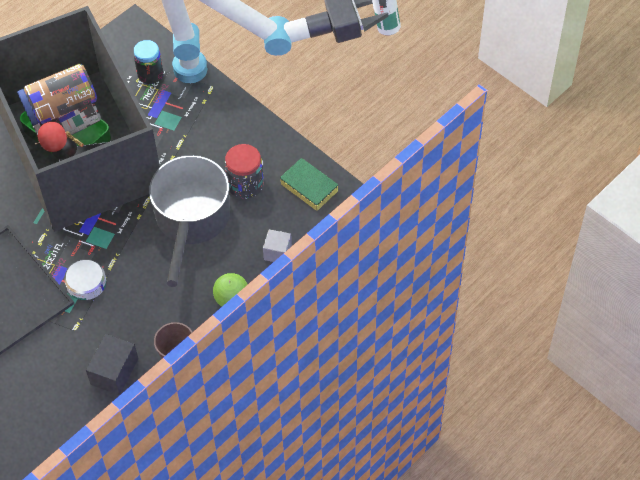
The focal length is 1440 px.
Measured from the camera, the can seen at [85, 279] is 3.0 meters away.
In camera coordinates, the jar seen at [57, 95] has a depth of 3.1 meters.
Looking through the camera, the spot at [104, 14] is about 4.7 meters away.
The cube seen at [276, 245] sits 3.1 meters from the camera.
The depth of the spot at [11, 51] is 3.2 meters.
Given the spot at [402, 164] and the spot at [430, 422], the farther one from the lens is the spot at [430, 422].
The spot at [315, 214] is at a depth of 3.2 meters.
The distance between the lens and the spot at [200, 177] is 3.2 meters.
